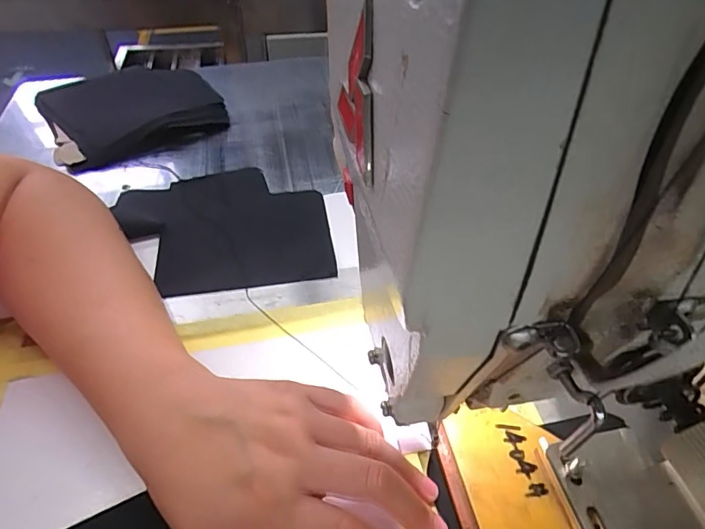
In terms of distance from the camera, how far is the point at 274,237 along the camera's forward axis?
0.383 metres

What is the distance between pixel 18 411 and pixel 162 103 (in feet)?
1.095

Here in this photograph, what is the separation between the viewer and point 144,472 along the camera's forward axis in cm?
22.8

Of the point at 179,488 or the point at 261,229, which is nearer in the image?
the point at 179,488

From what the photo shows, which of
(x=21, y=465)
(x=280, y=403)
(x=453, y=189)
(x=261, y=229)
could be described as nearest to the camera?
(x=453, y=189)

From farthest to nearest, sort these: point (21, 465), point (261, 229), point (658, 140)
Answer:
point (261, 229), point (21, 465), point (658, 140)

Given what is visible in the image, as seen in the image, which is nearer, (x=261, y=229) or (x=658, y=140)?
(x=658, y=140)

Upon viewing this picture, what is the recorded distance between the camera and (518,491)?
0.243 m

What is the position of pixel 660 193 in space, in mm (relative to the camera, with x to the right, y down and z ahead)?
(61, -14, 94)

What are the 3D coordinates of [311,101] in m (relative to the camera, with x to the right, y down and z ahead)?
(-0.046, -0.184, 0.538)

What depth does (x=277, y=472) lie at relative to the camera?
211mm

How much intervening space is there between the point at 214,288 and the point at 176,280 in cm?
2.9

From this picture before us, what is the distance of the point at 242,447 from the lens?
21.9 cm

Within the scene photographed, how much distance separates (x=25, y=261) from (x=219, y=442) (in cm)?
17.9

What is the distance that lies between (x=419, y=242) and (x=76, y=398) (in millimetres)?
244

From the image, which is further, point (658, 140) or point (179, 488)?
point (179, 488)

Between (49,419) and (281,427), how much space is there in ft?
0.500

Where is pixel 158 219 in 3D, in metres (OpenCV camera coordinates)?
(-0.159, -0.037, 0.390)

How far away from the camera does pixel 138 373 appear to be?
24.1 centimetres

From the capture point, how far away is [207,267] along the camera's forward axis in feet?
1.174

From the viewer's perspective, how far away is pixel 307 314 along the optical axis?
330 mm

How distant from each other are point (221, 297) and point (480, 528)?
0.216 metres

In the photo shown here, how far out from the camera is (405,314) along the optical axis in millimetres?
187
